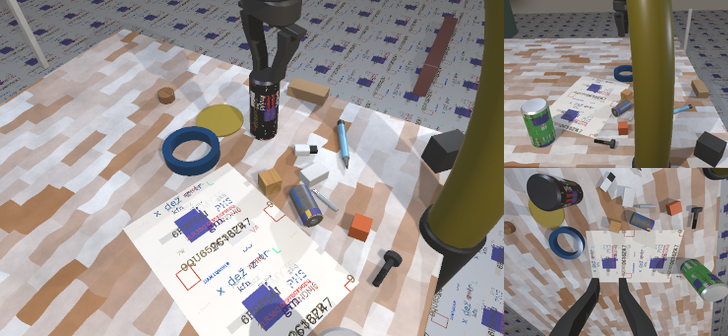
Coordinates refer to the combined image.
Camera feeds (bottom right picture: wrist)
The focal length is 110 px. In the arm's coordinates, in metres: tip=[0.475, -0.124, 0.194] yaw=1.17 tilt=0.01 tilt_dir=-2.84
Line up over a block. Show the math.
Block: pixel (615, 226)
Where the gripper would land: (614, 230)
Gap right in the image ~ 0.002 m
Gap up in the image ~ 0.013 m
Image right, in the arm's axes = (cos(yaw), sin(yaw)) = (cos(1.17), sin(1.17)) = (0.390, 0.921)
Image up, in the arm's axes = (-sin(yaw), cos(yaw)) = (-0.921, 0.390)
Move = gap right * image right + gap up * image up = 0.002 * (0.390, 0.921) + 0.013 * (-0.921, 0.390) = (-0.011, 0.007) m
New position = tip + move = (0.475, -0.124) + (-0.011, 0.007) = (0.464, -0.117) m
Length of the move = sqrt((-0.011)**2 + 0.007**2) = 0.013 m
Lined up already (within 0.02 m)? 0.013 < 0.02, so yes
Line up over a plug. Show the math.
Plug: pixel (645, 206)
Where the gripper would land: (614, 230)
Gap right in the image ~ 0.083 m
Gap up in the image ~ 0.059 m
Image right, in the arm's axes = (cos(yaw), sin(yaw)) = (cos(1.17), sin(1.17)) = (0.390, 0.921)
Image up, in the arm's axes = (-sin(yaw), cos(yaw)) = (-0.921, 0.390)
Move = gap right * image right + gap up * image up = 0.083 * (0.390, 0.921) + 0.059 * (-0.921, 0.390) = (-0.022, 0.099) m
New position = tip + move = (0.475, -0.124) + (-0.022, 0.099) = (0.453, -0.025) m
Length of the move = sqrt((-0.022)**2 + 0.099**2) = 0.101 m
Lined up already (within 0.02 m)? 0.101 >= 0.02, so no
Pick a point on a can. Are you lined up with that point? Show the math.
Can: pixel (553, 192)
Where the gripper would land: (614, 230)
Gap right in the image ~ -0.090 m
Gap up in the image ~ 0.093 m
Image right, in the arm's axes = (cos(yaw), sin(yaw)) = (cos(1.17), sin(1.17)) = (0.390, 0.921)
Image up, in the arm's axes = (-sin(yaw), cos(yaw)) = (-0.921, 0.390)
Move = gap right * image right + gap up * image up = -0.090 * (0.390, 0.921) + 0.093 * (-0.921, 0.390) = (-0.121, -0.047) m
New position = tip + move = (0.475, -0.124) + (-0.121, -0.047) = (0.354, -0.171) m
Length of the move = sqrt((-0.121)**2 + (-0.047)**2) = 0.130 m
Lined up (within 0.02 m)? 0.130 >= 0.02, so no
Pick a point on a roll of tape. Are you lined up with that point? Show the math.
Roll of tape: pixel (560, 250)
Where the gripper would land: (614, 230)
Gap right in the image ~ -0.177 m
Gap up in the image ~ -0.071 m
Image right, in the arm's axes = (cos(yaw), sin(yaw)) = (cos(1.17), sin(1.17)) = (0.390, 0.921)
Image up, in the arm's axes = (-sin(yaw), cos(yaw)) = (-0.921, 0.390)
Move = gap right * image right + gap up * image up = -0.177 * (0.390, 0.921) + (-0.071) * (-0.921, 0.390) = (-0.004, -0.191) m
New position = tip + move = (0.475, -0.124) + (-0.004, -0.191) = (0.471, -0.315) m
Length of the move = sqrt((-0.004)**2 + (-0.191)**2) = 0.191 m
Lined up (within 0.02 m)? 0.191 >= 0.02, so no
